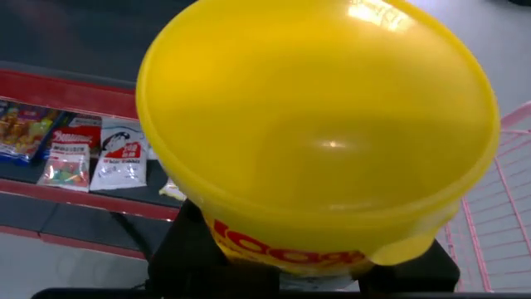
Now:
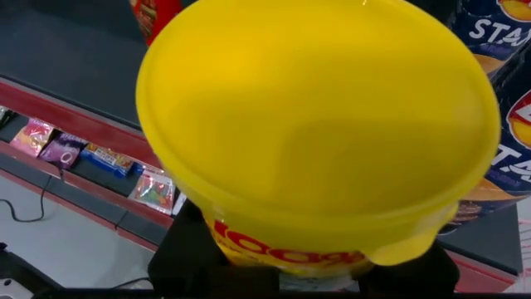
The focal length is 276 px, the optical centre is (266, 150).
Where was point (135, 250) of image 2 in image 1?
[68, 254]
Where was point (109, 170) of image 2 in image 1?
[7, 160]
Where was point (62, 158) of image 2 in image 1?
out of view
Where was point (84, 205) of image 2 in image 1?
out of view
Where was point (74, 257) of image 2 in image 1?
out of view
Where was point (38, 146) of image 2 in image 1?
out of view
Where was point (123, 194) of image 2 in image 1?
[29, 182]
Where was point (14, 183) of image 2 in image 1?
out of view
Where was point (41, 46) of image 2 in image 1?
out of view
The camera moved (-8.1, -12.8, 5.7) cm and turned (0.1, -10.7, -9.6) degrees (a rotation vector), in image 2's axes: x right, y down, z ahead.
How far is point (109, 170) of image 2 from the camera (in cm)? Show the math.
Same point in image 1: (7, 160)
Lens distortion: small
Corrected for the turn = (7, 160) rotated by (-0.1, 10.7, 9.6) degrees = (92, 126)
Shift in y = 126 − 170 = -44 px
Pixels from centre = 126 − 150 = -24 px
Depth = (focal length × move down − pixels from centre × move ahead) / shift = (276 × (-12.8) − (-24) × 5.7) / (-44) = (-3532.8 − (-136.8)) / (-44) = -3396 / (-44) = 77.2 cm
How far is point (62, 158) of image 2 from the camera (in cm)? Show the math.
Same point in image 1: out of view, so can't triangulate
Estimated depth ≈ 79.1 cm
